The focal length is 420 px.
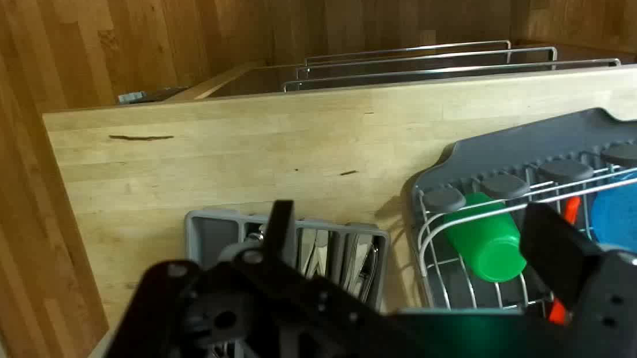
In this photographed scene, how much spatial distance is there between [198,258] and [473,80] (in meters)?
0.419

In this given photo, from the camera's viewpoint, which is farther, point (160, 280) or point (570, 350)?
point (160, 280)

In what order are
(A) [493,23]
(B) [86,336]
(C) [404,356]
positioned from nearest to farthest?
(C) [404,356], (A) [493,23], (B) [86,336]

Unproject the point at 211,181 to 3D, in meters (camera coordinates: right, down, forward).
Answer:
(-0.140, 0.003, 0.558)

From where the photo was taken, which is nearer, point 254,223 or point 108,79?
point 254,223

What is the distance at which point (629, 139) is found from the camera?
0.482 meters

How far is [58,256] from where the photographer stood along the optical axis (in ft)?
5.545

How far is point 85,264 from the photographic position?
1700mm

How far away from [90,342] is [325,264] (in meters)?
1.714

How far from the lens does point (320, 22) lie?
1332mm

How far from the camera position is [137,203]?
0.575 m

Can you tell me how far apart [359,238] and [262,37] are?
99.1cm

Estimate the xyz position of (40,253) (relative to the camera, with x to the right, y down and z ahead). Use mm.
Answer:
(-1087, 291, 1690)

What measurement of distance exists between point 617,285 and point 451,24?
4.494 feet

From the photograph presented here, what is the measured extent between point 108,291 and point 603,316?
0.668 meters

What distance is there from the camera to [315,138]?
52.9 centimetres

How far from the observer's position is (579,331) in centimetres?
7.9

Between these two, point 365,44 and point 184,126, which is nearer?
point 184,126

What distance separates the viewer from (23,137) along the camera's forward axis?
1.515 m

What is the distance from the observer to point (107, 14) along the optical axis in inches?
53.28

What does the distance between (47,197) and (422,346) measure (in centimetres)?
183.4

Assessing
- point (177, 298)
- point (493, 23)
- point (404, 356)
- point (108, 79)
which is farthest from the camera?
point (108, 79)

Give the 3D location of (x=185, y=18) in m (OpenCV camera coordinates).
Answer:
(-0.423, -0.513, 1.347)
